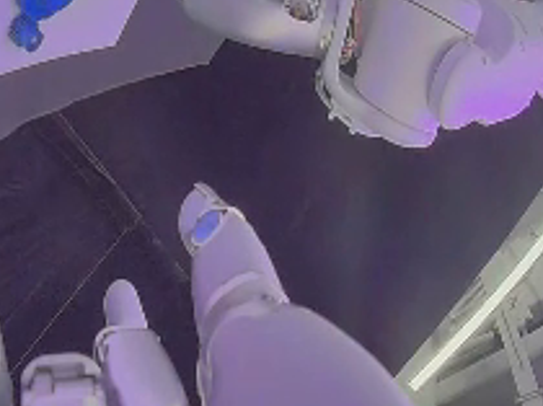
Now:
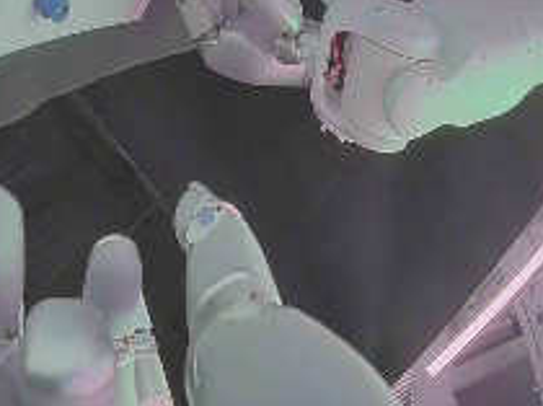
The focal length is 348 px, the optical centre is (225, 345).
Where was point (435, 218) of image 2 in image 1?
[413, 234]
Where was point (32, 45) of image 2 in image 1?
[10, 71]
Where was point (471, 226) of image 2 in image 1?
[449, 241]
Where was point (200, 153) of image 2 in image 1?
[177, 174]
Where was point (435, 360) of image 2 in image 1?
[418, 374]
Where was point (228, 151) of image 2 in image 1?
[208, 170]
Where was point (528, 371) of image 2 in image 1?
[510, 383]
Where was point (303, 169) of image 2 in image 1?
[282, 188]
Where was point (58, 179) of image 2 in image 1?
[40, 197]
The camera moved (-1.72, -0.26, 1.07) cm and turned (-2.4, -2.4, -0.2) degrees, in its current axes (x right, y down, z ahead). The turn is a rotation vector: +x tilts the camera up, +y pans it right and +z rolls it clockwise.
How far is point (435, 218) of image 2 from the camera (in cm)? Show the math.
Same point in image 1: (413, 234)
Lens distortion: too large to triangulate
Depth by eye ≈ 99.4 cm
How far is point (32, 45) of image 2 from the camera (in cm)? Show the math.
Same point in image 1: (10, 71)
Lens distortion: too large to triangulate
Depth by eye ≈ 20.9 cm
